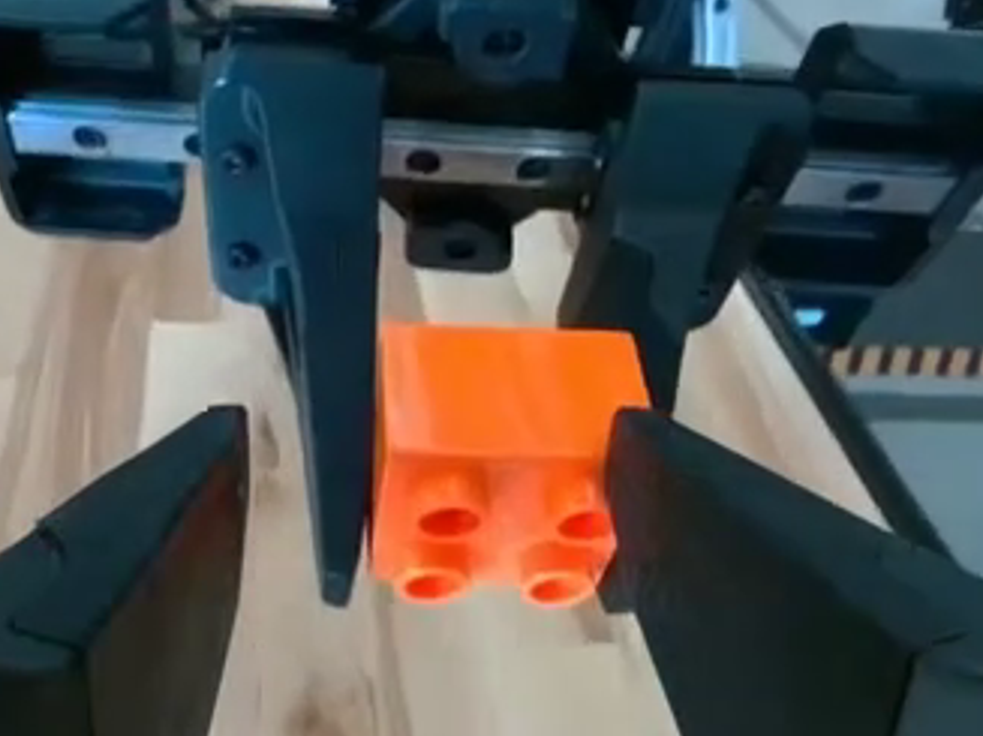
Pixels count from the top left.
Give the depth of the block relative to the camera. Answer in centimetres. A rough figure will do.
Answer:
approximately 12 cm
